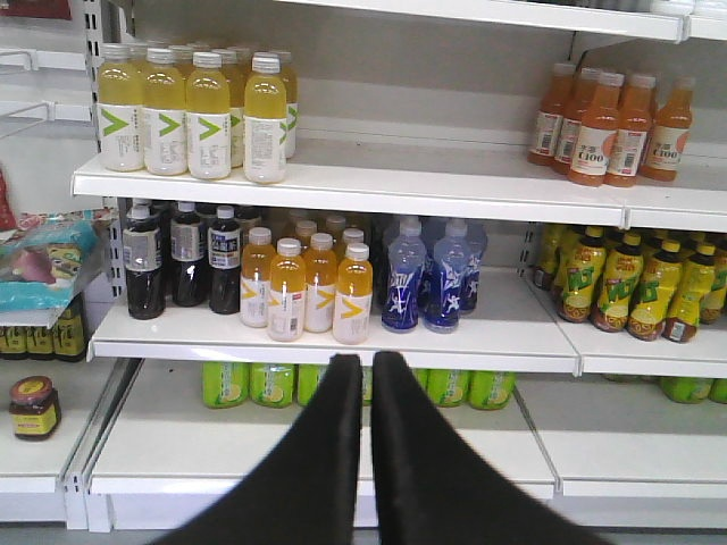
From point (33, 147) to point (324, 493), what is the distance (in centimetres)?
132.9

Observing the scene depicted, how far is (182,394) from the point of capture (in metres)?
1.248

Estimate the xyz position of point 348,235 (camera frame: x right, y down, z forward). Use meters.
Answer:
(-0.021, -0.030, 0.915)

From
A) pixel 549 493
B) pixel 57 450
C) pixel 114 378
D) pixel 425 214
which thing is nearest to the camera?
pixel 425 214

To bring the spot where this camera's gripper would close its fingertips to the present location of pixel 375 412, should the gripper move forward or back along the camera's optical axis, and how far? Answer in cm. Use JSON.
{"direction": "back", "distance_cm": 2.0}

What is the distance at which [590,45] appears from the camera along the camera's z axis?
1126 millimetres

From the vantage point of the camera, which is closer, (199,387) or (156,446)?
(156,446)

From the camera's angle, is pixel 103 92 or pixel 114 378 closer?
pixel 103 92

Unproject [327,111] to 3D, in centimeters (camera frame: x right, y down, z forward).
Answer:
(-6.8, -29.6, 117.0)

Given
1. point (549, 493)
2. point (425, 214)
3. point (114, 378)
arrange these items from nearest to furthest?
point (425, 214)
point (549, 493)
point (114, 378)

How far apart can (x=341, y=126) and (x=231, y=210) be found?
25.5cm

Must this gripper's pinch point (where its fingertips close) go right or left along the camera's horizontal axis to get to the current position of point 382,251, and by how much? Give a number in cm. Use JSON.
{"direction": "right", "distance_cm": 3.7}

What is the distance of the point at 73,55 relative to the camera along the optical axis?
109.7 cm

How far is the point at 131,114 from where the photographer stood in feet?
2.761

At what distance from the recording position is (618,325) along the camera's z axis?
989 millimetres

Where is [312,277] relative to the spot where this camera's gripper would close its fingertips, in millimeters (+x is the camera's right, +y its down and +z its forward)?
(-75, 7, 759)

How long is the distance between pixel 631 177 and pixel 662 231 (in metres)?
0.161

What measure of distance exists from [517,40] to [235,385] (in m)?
0.866

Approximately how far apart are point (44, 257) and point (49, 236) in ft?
0.356

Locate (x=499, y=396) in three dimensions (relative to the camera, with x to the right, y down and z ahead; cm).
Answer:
(26.3, 27.1, 107.1)

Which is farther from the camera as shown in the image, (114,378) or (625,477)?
(114,378)

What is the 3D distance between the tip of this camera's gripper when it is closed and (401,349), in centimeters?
81.0

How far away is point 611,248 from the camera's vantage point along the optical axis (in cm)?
111.0

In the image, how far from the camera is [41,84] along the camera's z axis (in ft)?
3.678

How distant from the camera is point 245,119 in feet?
2.773

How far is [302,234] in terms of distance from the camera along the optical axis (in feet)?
3.015

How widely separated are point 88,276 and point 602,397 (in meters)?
1.045
